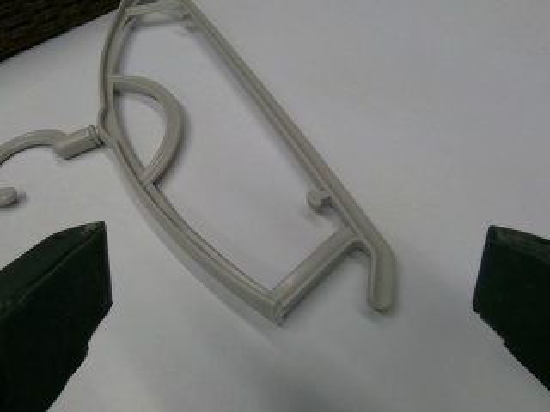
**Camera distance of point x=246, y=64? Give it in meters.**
0.276 meters

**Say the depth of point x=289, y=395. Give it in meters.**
0.135 meters

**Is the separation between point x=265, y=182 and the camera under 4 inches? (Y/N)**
N

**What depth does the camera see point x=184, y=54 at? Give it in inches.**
11.6 inches

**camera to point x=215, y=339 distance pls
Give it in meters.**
0.149 meters

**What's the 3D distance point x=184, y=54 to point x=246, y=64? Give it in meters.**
0.056 meters

